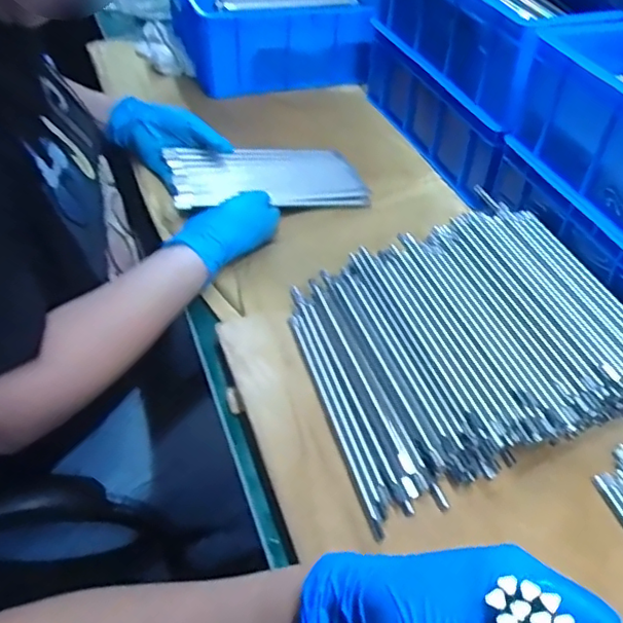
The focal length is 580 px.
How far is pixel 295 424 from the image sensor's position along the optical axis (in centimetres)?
51.9

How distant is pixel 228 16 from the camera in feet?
2.836

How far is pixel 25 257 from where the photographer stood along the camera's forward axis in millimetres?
789

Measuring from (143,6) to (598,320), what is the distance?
36.86 inches

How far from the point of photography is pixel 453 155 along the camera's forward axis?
777mm

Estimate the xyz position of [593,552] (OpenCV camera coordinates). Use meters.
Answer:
(0.225, 0.192, 0.434)

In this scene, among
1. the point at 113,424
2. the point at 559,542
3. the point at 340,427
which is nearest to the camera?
the point at 559,542

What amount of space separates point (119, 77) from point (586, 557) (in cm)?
89.2

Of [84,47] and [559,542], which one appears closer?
[559,542]

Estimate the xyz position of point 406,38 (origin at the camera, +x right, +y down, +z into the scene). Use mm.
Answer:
(135, -378, 782)

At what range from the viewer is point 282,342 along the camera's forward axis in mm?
572

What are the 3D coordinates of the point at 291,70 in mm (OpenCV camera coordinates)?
(-26, -390, 945)

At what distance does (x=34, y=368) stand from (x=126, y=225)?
30.7 cm

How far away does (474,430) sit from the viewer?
474 millimetres

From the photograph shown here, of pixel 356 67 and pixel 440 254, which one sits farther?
pixel 356 67

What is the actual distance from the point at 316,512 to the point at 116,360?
0.715 feet

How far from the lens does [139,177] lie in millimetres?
751

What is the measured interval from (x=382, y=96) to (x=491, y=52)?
11.00 inches

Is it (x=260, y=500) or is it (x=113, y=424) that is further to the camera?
(x=113, y=424)

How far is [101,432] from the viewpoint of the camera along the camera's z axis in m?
0.701

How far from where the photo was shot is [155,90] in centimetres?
90.8

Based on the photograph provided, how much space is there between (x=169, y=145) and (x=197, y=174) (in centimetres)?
4.7

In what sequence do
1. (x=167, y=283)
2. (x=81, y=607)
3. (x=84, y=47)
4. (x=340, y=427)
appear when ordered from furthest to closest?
(x=84, y=47), (x=167, y=283), (x=340, y=427), (x=81, y=607)
